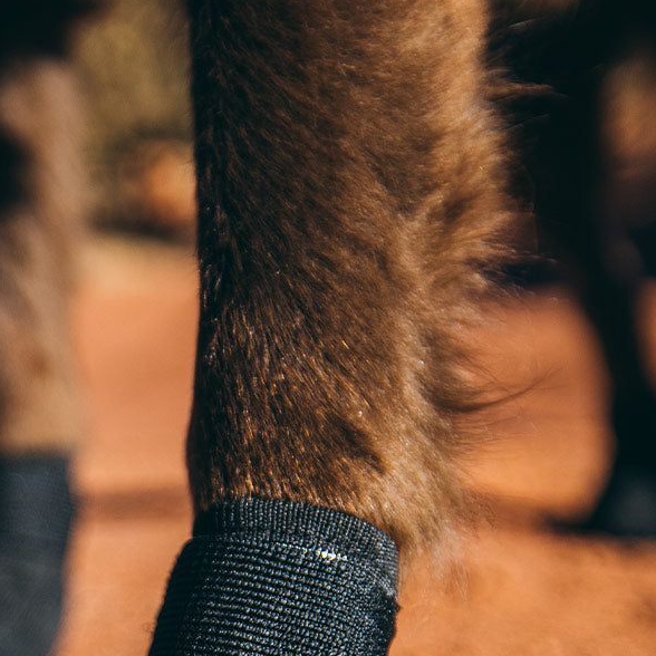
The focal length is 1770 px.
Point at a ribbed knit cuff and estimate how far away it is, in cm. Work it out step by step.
Location: (285, 603)
Edge pixels: (172, 574), (394, 632)
Apparent size = sqrt((394 - 172)**2 + (632 - 574)**2) = 229 px
True size ~ 4.8 cm
Distance from the camera = focal length * true size / apparent size = 1770 * 4.8 / 229 = 37.1 cm
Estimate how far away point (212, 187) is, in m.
0.374
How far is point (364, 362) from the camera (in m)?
0.368
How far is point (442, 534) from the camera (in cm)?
38.4
